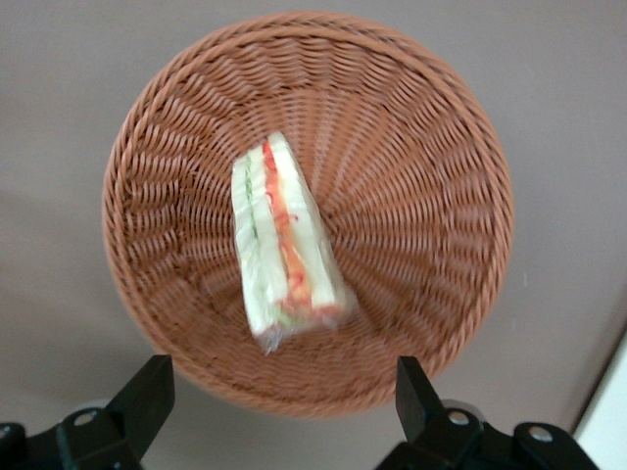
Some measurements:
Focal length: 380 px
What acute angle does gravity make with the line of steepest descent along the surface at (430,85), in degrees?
30

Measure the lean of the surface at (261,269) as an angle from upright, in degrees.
37

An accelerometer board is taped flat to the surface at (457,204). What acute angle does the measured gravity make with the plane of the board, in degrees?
27

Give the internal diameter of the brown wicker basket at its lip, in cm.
27.3

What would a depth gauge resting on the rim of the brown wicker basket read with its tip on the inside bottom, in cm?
4.3

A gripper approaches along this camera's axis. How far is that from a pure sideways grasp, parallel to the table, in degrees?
77

